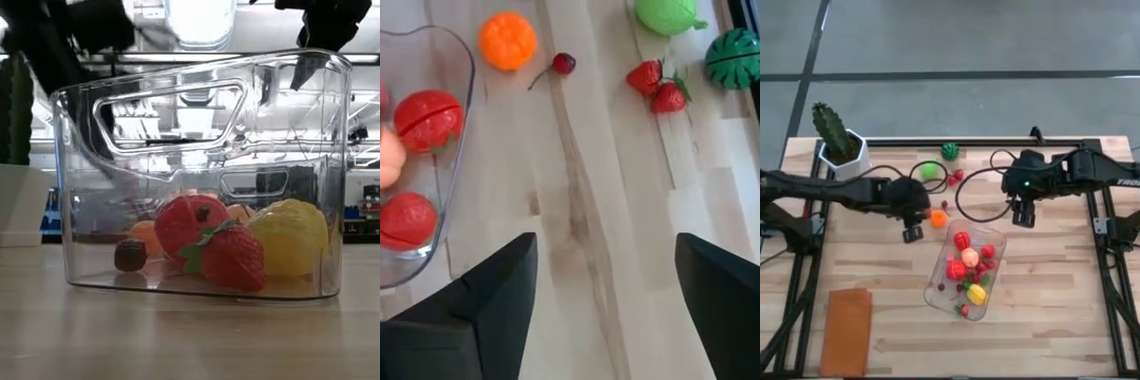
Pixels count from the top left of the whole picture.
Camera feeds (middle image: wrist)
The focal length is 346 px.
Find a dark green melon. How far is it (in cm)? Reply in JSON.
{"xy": [736, 58], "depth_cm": 34.8}
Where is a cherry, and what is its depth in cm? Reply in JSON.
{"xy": [561, 63], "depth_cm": 33.9}
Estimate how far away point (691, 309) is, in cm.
9.6
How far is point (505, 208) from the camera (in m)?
0.320
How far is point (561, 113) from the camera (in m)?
0.348
